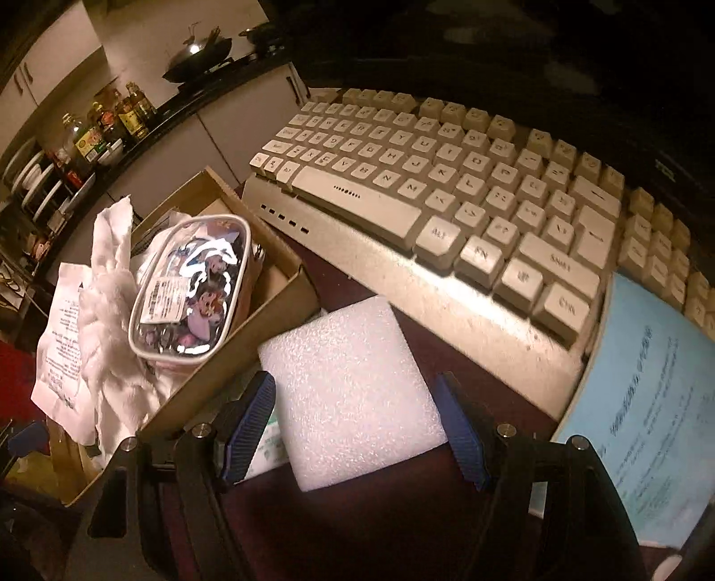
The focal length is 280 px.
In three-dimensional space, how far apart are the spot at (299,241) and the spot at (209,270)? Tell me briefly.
The Euclidean distance from the spot at (299,241) to the spot at (209,270) measures 0.074 m.
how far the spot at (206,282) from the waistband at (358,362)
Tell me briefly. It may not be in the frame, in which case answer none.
none
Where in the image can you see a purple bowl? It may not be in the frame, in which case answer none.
none
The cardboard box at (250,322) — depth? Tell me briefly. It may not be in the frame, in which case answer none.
From the viewpoint of this photo, the cardboard box at (250,322) is 0.127 m away.
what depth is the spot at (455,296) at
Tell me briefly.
The spot at (455,296) lies at roughly 0.142 m from the camera.
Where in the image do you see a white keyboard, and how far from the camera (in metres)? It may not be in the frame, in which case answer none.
(447,179), 0.151 m
